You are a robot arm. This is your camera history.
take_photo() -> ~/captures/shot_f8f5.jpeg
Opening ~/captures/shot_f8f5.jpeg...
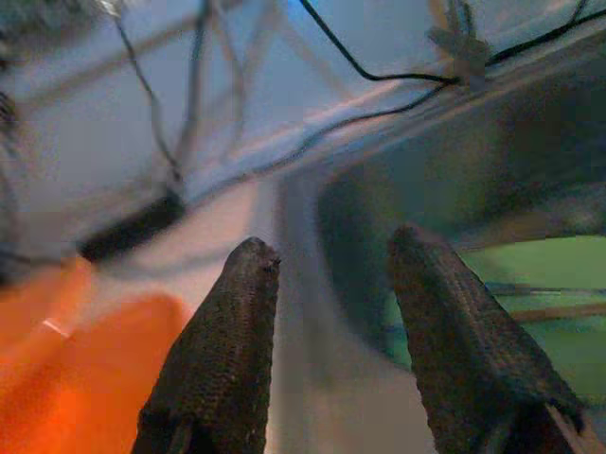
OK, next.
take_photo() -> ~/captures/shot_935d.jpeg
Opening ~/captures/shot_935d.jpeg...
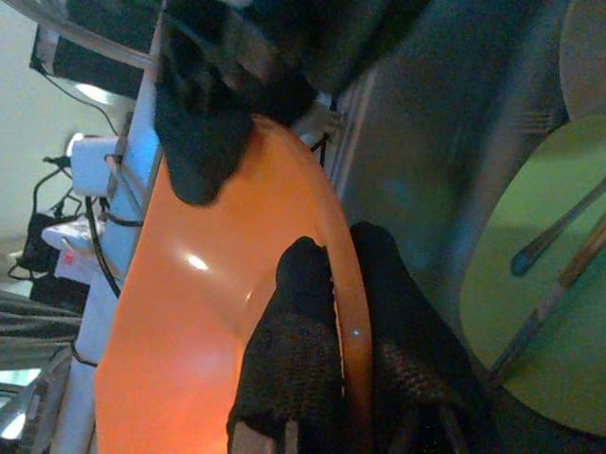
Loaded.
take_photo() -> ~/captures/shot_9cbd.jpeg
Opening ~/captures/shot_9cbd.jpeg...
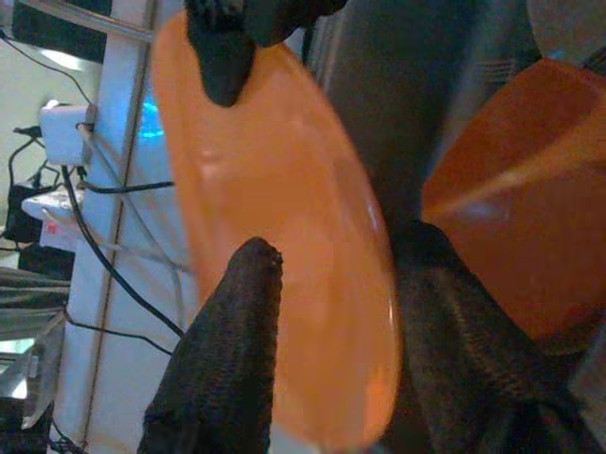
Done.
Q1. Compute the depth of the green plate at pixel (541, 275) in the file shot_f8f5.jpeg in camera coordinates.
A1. 37.5cm

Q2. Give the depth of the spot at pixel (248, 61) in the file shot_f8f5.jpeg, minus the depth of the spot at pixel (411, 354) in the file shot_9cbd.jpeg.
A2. 37.4cm

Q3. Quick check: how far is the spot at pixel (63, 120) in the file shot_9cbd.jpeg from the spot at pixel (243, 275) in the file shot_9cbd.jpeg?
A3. 44.0cm

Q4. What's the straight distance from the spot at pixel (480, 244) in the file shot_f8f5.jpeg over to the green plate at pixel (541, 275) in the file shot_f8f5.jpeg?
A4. 8.7cm

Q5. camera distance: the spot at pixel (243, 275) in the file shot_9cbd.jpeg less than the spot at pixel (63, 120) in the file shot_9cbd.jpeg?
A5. yes

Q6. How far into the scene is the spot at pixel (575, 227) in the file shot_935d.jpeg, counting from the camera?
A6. 29.3cm

